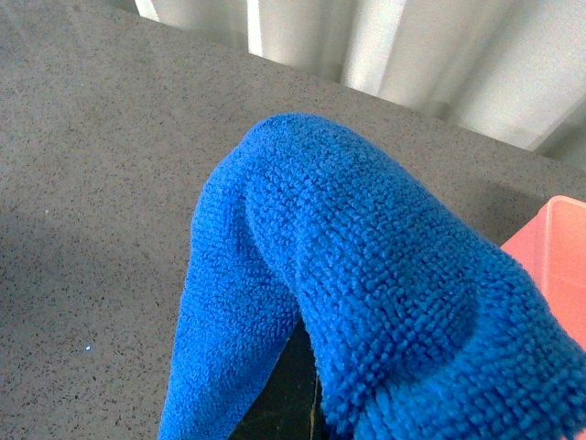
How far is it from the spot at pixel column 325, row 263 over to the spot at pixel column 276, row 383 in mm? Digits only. 23
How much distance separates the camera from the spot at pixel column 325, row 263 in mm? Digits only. 68
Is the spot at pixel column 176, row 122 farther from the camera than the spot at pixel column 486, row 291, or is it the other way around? spot at pixel column 176, row 122
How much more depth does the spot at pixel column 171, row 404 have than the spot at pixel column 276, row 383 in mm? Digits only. 51
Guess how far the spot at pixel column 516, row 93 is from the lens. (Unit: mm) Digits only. 387
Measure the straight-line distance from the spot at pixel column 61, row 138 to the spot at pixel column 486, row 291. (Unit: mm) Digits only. 459
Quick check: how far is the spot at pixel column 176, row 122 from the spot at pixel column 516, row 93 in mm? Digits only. 377
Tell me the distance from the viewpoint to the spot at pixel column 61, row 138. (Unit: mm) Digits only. 402
